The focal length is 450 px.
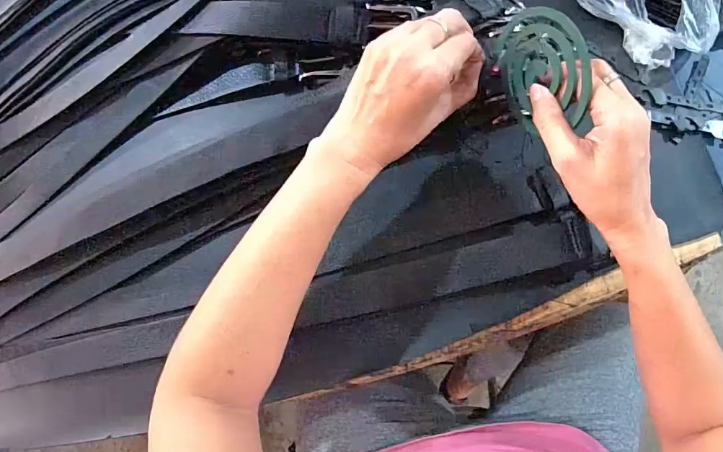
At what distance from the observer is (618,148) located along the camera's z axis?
0.230 m

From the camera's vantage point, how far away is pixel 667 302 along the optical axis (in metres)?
0.246

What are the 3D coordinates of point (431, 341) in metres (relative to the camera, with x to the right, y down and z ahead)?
(0.056, 0.097, 0.360)

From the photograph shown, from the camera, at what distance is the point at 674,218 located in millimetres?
337

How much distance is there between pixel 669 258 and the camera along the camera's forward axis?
0.251m

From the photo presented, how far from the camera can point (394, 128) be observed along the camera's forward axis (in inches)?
11.00

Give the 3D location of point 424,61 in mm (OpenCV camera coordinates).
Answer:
(35, -100, 254)

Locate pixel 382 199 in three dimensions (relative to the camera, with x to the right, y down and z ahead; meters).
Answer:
(0.018, -0.023, 0.376)

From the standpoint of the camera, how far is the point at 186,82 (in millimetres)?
401

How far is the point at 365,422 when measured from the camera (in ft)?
1.378

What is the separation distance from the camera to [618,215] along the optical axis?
0.808ft

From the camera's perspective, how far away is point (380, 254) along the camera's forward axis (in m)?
0.370

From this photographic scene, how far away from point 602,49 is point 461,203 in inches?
8.55
